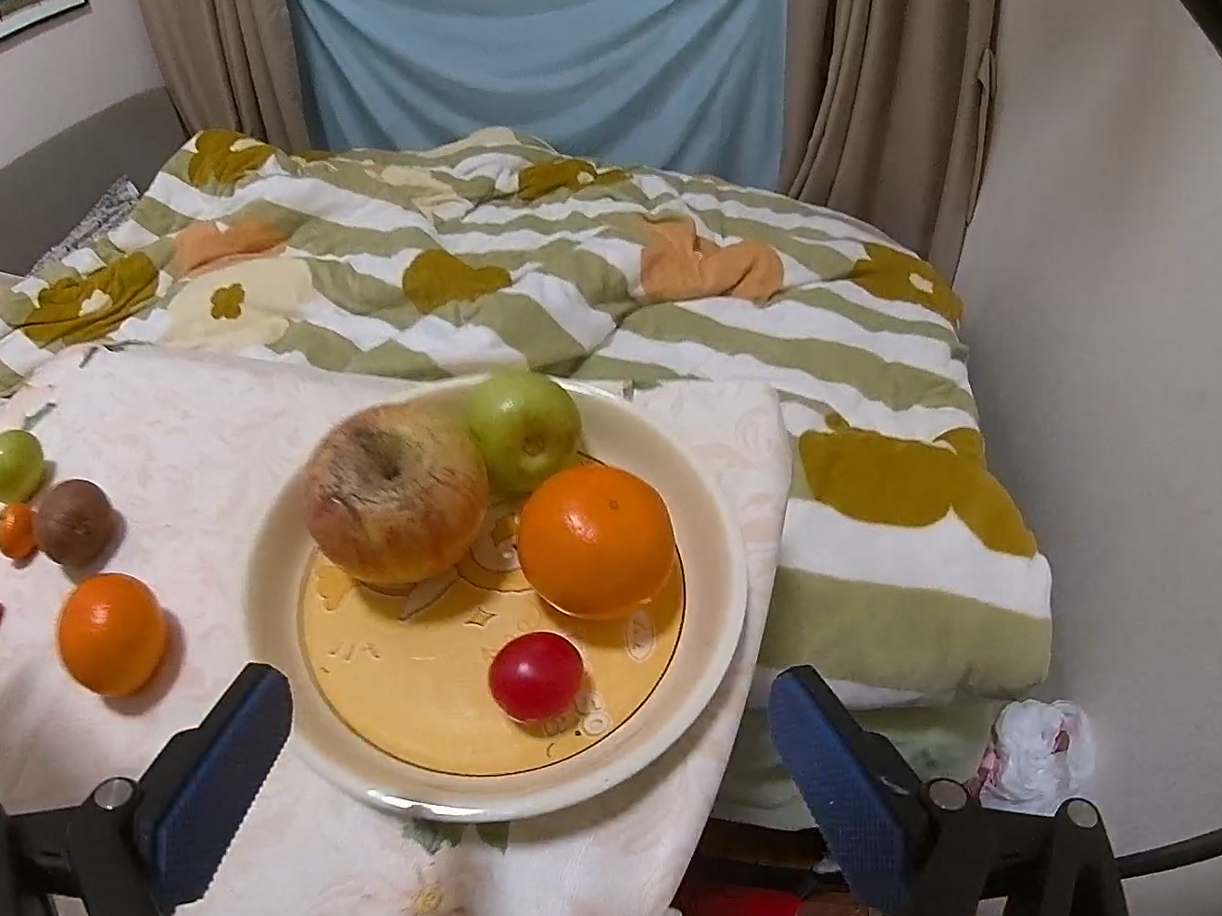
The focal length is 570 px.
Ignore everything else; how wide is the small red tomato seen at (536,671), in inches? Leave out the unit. 1.3
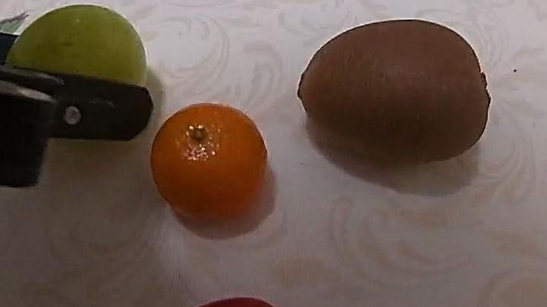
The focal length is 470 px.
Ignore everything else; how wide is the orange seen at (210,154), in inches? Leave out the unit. 1.4
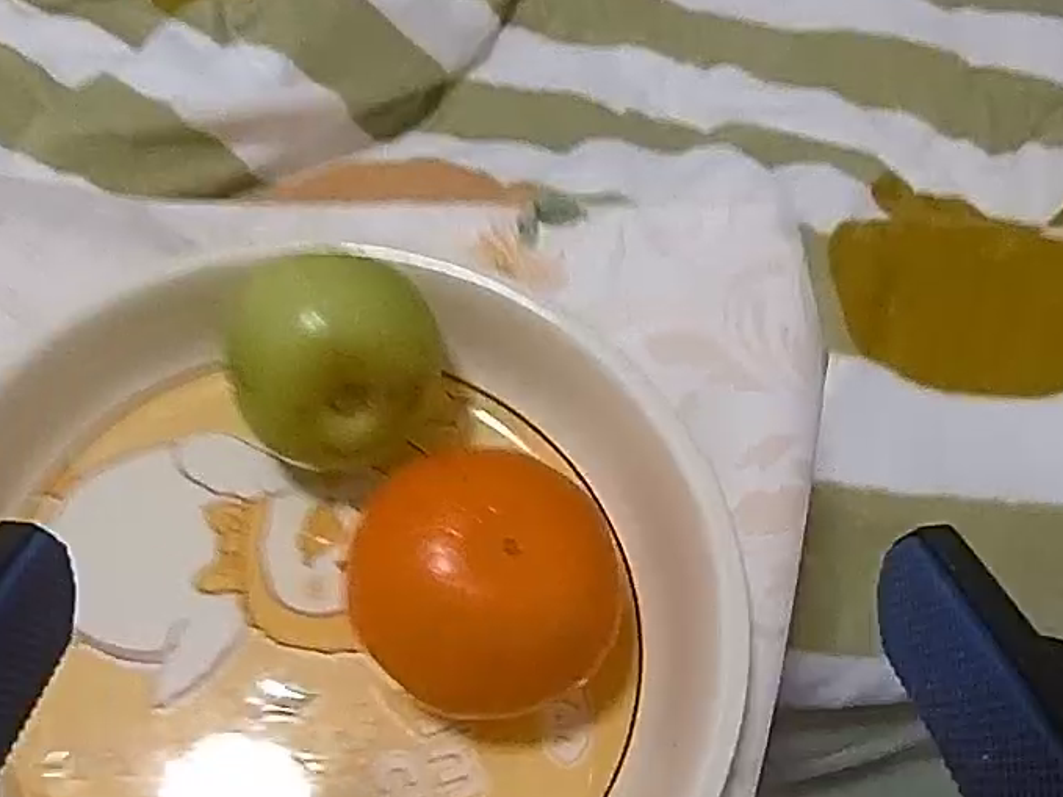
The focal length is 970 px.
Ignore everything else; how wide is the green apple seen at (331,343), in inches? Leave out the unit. 2.0
